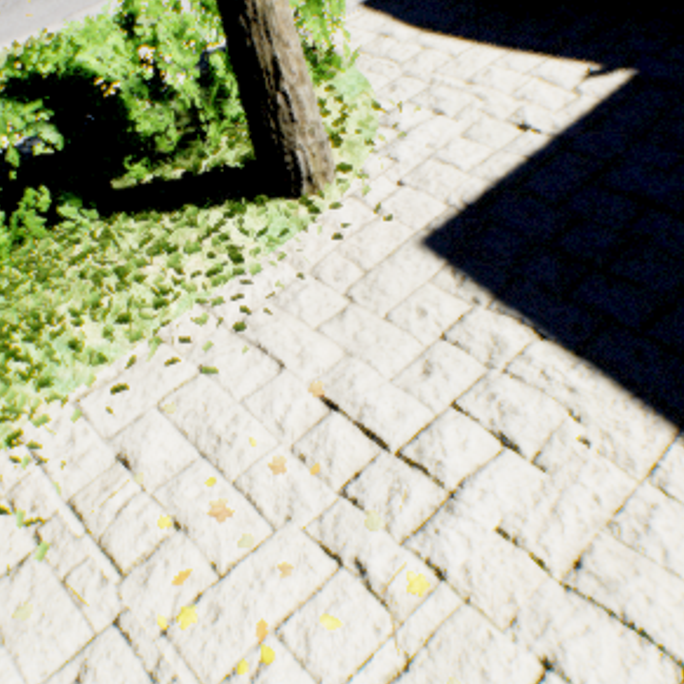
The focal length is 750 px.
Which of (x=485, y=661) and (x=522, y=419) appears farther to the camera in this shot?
(x=522, y=419)

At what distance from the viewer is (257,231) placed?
5.86 meters

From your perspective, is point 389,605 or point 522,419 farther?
point 522,419

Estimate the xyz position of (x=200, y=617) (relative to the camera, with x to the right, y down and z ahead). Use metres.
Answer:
(-0.71, 1.31, 3.83)

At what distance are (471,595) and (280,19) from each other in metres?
3.86

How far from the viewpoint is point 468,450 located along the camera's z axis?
4342 mm

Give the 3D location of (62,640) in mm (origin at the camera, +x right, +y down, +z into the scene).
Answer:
(-1399, 1448, 3803)

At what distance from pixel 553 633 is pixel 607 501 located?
2.43 ft

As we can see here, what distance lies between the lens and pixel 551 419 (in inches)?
174

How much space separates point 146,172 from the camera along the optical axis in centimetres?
658

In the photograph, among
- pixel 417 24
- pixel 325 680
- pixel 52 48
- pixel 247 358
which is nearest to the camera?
pixel 325 680

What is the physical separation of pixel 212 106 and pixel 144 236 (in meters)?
1.62

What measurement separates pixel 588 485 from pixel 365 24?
19.7 ft

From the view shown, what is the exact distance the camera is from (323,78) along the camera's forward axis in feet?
24.1

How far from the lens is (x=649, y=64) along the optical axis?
6.90 meters

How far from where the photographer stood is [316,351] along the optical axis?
4933mm

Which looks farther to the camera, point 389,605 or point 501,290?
point 501,290

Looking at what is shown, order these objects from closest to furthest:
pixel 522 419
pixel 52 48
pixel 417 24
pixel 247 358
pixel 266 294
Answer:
pixel 522 419, pixel 247 358, pixel 266 294, pixel 52 48, pixel 417 24

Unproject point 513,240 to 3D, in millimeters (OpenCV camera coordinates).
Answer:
(1182, -748, 5462)

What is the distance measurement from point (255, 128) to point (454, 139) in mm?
1778

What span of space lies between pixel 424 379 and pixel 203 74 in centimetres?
471

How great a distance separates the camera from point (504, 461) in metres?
4.28

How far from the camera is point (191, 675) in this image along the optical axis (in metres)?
3.66
